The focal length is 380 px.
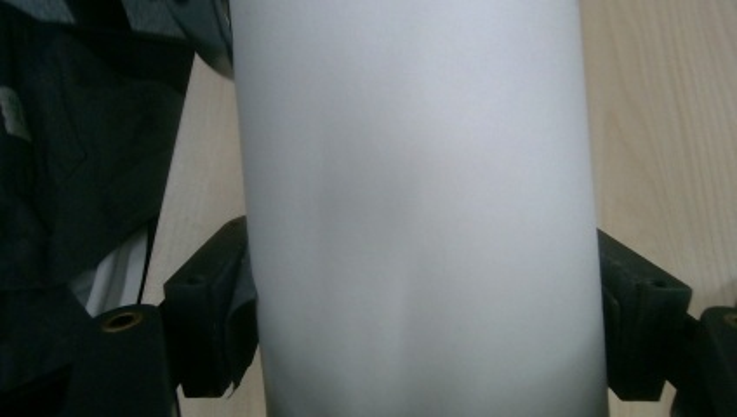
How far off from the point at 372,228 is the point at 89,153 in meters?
0.263

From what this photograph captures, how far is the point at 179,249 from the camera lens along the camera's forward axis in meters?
0.175

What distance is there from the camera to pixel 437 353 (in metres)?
0.061

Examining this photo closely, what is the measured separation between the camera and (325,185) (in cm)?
6.2

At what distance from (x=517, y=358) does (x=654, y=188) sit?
9.04 inches

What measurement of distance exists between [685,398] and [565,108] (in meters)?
0.053

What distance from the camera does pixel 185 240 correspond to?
0.576 feet

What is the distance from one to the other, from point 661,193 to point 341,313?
0.827ft

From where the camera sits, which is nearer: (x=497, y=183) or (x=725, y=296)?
(x=497, y=183)

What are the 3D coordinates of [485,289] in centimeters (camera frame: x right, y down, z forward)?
(1.9, 1.3, 6.1)

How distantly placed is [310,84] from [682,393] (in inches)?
3.18

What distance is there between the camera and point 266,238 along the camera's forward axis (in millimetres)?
69

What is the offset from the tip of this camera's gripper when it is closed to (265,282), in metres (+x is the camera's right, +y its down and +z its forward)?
(-0.028, 0.007, -0.043)

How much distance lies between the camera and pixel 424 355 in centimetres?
6.1

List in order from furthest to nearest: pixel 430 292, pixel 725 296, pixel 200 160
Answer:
1. pixel 725 296
2. pixel 200 160
3. pixel 430 292

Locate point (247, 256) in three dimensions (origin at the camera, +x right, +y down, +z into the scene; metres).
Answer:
(-0.025, 0.010, 0.077)

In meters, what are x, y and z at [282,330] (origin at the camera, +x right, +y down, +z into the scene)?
(-0.015, 0.022, 0.067)

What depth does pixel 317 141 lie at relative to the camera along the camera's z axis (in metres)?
0.062

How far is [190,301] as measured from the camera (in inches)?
2.52

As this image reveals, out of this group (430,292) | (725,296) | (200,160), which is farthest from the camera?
(725,296)

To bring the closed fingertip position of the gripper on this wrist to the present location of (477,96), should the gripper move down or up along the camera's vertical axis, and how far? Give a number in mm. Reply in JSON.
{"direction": "up", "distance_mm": 24}

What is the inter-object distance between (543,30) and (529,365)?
0.057 m

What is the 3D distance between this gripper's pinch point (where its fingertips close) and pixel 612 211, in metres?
0.174

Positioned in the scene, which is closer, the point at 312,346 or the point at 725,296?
the point at 312,346

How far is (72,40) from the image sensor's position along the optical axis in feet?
0.879

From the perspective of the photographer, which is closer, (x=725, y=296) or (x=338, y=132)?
(x=338, y=132)

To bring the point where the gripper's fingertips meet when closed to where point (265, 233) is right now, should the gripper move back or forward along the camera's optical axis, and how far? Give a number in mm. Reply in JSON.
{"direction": "back", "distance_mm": 43}
